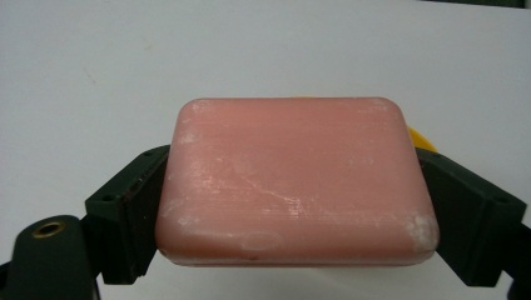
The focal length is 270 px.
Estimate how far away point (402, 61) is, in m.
0.248
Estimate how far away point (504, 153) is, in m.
0.198
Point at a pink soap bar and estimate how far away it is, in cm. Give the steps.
Pixel: (296, 190)
Opposite edges: (165, 181), (423, 181)
Size in the image = 423 - 165 = 258 px
Physical size ≈ 7.1 cm
Distance = focal length * physical size / size in the image = 270 * 7.1 / 258 = 7.4 cm
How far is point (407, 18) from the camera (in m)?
0.271
